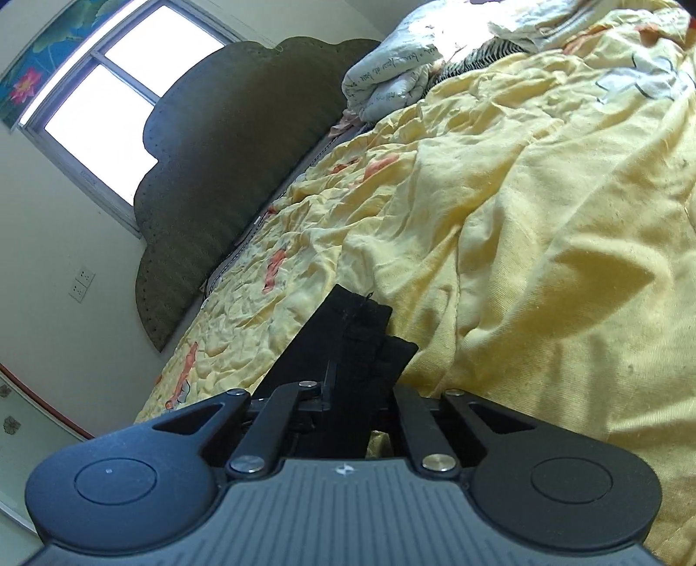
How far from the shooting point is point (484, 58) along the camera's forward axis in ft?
1.392

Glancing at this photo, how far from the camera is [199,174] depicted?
134.2 cm

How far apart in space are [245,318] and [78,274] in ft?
4.643

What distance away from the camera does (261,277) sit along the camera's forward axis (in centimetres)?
47.7

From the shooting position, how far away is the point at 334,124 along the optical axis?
1.558 meters

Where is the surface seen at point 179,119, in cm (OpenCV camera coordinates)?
(-78.3, -81.6, 125.3)

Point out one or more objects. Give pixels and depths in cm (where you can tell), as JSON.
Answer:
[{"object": "bright window", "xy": [108, 95]}, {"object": "headboard", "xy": [209, 173], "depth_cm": 135.7}, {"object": "quilt", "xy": [522, 217], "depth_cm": 12.1}, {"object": "pants", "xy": [351, 348]}]

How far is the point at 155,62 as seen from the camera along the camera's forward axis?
3.936 ft

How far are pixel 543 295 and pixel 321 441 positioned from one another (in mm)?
85

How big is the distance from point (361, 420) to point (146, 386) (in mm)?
1732

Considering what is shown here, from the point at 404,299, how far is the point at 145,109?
5.840 feet

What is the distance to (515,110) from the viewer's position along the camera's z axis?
226 millimetres

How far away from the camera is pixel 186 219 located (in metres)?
1.352

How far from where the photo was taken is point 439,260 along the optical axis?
0.166 m

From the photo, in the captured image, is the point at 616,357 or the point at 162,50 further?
the point at 162,50

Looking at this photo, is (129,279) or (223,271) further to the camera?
(129,279)

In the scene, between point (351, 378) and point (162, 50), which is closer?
point (351, 378)

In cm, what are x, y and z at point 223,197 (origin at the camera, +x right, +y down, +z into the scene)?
(-56.3, -43.7, 140.9)
